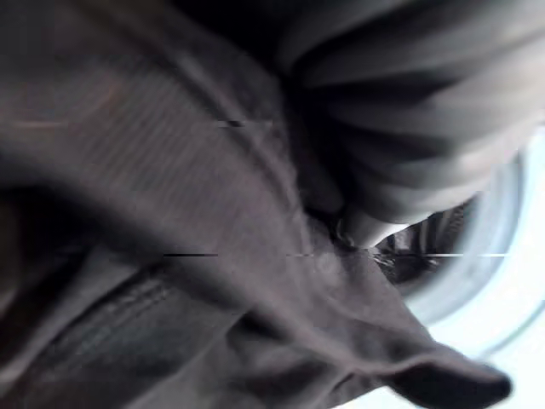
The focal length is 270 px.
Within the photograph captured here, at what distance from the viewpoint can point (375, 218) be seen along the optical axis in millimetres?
86

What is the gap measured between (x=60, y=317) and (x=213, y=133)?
0.217ft

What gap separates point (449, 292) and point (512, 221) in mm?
89

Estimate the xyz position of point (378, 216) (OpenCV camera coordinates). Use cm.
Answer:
(3.2, -0.1, 8.4)

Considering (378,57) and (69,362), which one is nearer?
(378,57)

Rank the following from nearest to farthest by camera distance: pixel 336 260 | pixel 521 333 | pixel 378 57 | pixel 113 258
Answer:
1. pixel 378 57
2. pixel 113 258
3. pixel 336 260
4. pixel 521 333

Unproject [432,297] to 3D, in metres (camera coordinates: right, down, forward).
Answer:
(0.164, 0.083, 0.284)

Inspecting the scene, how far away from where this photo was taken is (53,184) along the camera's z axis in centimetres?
6.1

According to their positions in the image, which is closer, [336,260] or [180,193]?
[180,193]

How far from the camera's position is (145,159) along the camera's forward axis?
0.06m

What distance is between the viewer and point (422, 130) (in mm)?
58

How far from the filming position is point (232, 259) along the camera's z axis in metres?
0.07

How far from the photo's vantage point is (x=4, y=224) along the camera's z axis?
0.227 ft

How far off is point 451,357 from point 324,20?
0.11m

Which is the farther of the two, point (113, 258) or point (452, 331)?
point (452, 331)

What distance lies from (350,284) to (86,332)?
86 millimetres

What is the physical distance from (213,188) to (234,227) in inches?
0.47

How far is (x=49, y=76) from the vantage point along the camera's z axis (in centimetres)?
5.1

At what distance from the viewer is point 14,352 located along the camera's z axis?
67 millimetres

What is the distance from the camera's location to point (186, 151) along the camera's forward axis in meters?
0.07

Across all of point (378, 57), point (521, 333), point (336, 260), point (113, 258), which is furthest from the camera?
point (521, 333)

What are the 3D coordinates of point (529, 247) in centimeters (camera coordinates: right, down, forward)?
(21.9, 2.4, 23.1)

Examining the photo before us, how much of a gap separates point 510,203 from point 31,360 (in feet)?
1.06
